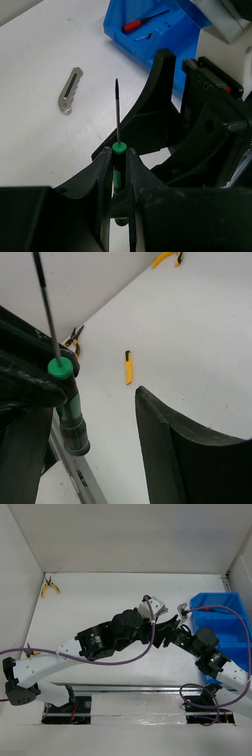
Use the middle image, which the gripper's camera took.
### How far are the pincers' tips from the screwdriver handle seen at (69, 414), in centimetres?
2.6 centimetres

